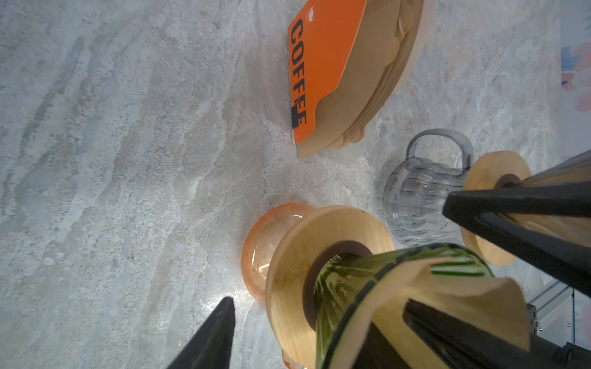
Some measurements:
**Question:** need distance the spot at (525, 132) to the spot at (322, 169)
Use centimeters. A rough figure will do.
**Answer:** I'd say 46 cm.

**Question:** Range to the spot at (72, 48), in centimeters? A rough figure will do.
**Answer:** I'd estimate 16 cm.

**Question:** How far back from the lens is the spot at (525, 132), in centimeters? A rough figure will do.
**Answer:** It's 41 cm away.

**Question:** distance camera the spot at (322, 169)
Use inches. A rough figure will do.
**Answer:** Estimated at 10 in.

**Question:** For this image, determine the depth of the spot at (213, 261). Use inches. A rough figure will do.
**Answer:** 8 in from the camera.

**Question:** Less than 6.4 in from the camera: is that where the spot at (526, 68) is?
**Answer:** no

